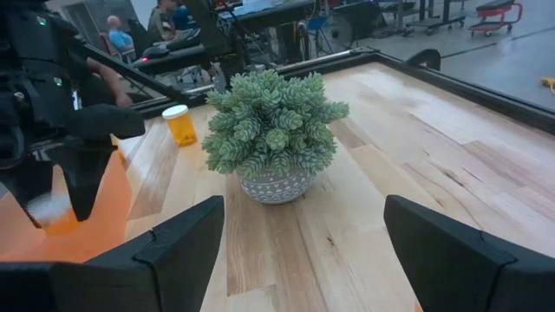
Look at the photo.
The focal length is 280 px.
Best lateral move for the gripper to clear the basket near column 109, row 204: right.
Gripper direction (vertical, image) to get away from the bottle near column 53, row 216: up.
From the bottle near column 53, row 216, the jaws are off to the right as seen in the photo.
